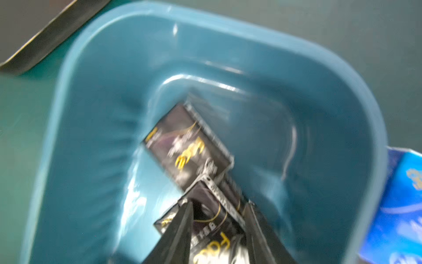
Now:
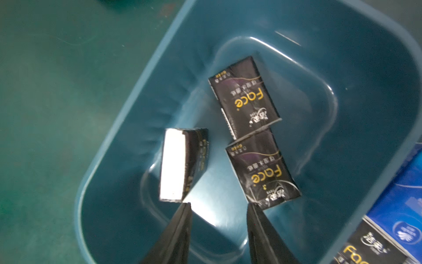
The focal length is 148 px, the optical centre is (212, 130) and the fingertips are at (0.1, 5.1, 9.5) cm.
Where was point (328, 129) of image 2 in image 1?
[293, 155]
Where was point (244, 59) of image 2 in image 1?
[174, 107]
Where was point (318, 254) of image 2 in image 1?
out of view
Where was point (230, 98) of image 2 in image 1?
[169, 161]
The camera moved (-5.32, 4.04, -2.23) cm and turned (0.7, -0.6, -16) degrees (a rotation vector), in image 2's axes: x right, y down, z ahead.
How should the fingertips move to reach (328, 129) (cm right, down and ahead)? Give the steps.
Match in image 1: (293, 155)
Lens distortion: small
Corrected for the turn = (293, 155) rotated by (-0.7, 0.6, 16) degrees = (285, 179)
Parallax in y = 179 − 129 = 50 px
Pixels from centre = 179 − 130 = 49 px
Depth = (focal length × move down − pixels from centre × move ahead) ÷ parallax = (148 × 4.04 − 49 × (-2.23)) ÷ 50 = (597.92 − (-109.27)) ÷ 50 = 707.19 ÷ 50 = 14.1 cm
Right of the camera = (x − centre x) × depth ÷ focal length = (328 − 212) × 14.1 ÷ 148 = 11.1 cm
Down from the camera = (y − centre y) × depth ÷ focal length = (129 − 130) × 14.1 ÷ 148 = -0.1 cm
From the fingertips = (right, down, depth) − fingertips = (11.1, -0.1, 14.1) − (0.1, 5.1, 9.5) = (11.0, -5.2, 4.6) cm
If I closed now, would that point be between the fingertips? no
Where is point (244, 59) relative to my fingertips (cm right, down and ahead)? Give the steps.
Match in image 1: (174, 107)
Lens distortion: small
Corrected for the turn = (174, 107) rotated by (-0.7, 0.6, 16) degrees = (183, 100)
Parallax in x = 183 − 244 = -61 px
Pixels from centre = 183 − 212 = -29 px
Depth = (focal length × move right − pixels from centre × move ahead) ÷ parallax = (148 × (-5.32) − (-29) × (-2.23)) ÷ (-61) = (-787.36 − 64.67) ÷ (-61) = -852.03 ÷ (-61) = 14.0 cm
Right of the camera ≈ 3.0 cm
Down from the camera ≈ -6.2 cm
From the fingertips = (right, down, depth) − fingertips = (3.0, -6.2, 14.0) − (0.1, 5.1, 9.5) = (2.9, -11.3, 4.5) cm
If I closed now, would that point be between the fingertips? no
